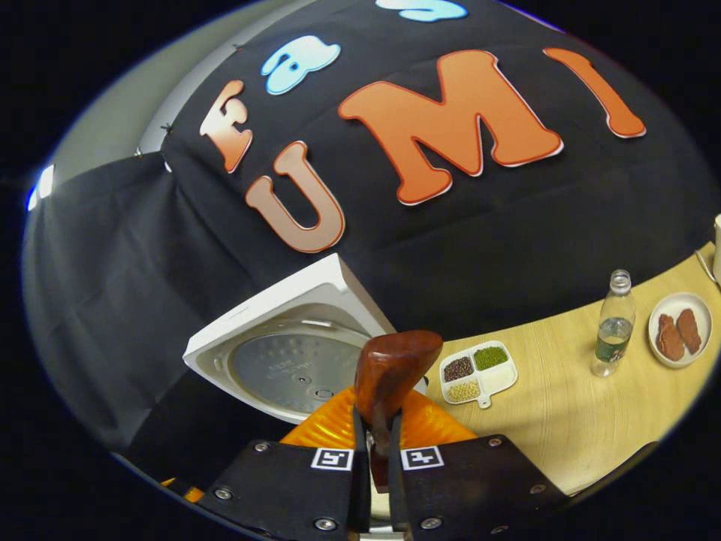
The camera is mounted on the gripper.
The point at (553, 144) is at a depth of 262 millimetres.
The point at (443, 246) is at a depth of 474 millimetres.
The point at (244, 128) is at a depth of 462 millimetres.
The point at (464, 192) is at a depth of 394 millimetres.
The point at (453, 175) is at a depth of 385 millimetres.
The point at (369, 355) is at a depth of 81 millimetres.
